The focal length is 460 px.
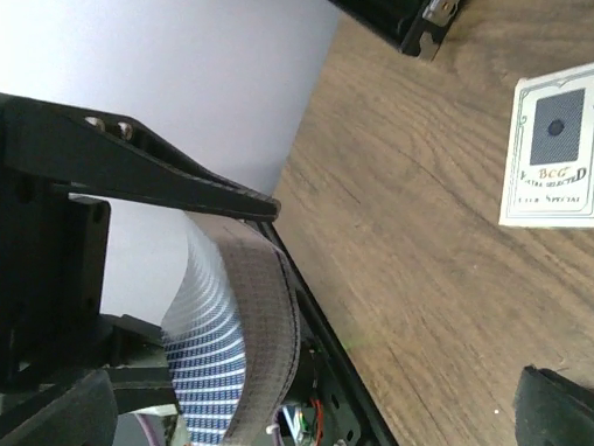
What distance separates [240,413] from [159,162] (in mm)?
75

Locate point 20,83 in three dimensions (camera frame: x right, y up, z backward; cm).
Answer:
(-30.7, 15.5, -51.0)

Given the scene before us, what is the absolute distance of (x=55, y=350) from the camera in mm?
160

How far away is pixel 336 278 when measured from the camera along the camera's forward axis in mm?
464

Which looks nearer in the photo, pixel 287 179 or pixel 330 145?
pixel 330 145

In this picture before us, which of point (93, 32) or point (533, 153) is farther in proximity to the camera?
point (93, 32)

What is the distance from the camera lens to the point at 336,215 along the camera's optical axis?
0.481 m

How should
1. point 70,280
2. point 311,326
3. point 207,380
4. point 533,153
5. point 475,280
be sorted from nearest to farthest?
1. point 207,380
2. point 70,280
3. point 533,153
4. point 475,280
5. point 311,326

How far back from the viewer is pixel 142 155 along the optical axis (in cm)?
13.4

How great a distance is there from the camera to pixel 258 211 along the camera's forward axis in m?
0.147

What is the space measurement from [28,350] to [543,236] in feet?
0.881

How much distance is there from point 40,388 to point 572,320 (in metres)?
0.256

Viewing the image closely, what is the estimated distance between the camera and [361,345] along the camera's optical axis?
0.412m

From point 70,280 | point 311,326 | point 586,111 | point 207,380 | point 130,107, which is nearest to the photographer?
point 207,380

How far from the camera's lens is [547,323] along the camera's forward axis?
0.259 m

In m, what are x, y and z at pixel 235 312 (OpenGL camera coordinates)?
(-0.015, -0.022, -0.110)

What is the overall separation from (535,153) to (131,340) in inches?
9.33

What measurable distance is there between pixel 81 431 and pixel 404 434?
31.7cm

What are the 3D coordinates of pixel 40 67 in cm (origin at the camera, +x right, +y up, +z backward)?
(-28.4, 17.3, -50.9)

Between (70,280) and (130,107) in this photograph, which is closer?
(70,280)

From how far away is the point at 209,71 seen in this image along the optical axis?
1.885 ft

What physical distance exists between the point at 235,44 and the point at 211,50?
1.18 inches

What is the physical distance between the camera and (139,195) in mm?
135
